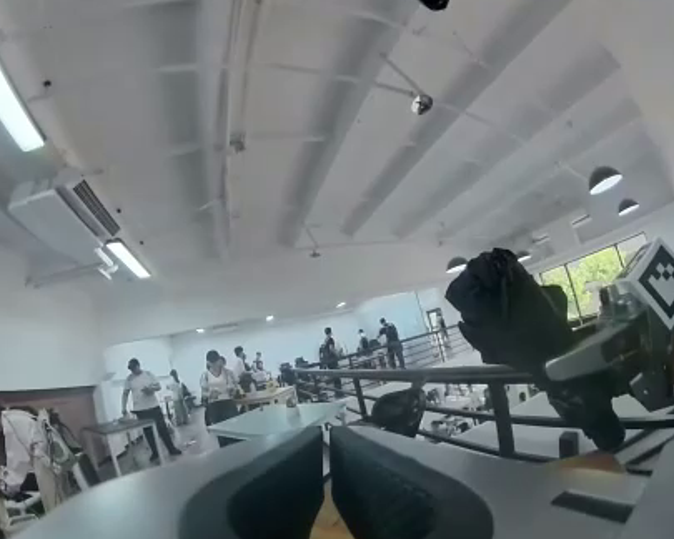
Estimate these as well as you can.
I'm wondering how far pixel column 506, row 163 is from the umbrella at column 511, row 315. [centimetres] Tell me briefly. Answer: I get 475 cm.
depth check: the umbrella at column 511, row 315 beyond pixel column 285, row 145? Answer: no
Depth reading at pixel column 104, row 198 (centimetres)? Tell me briefly. Answer: Approximately 205 cm.
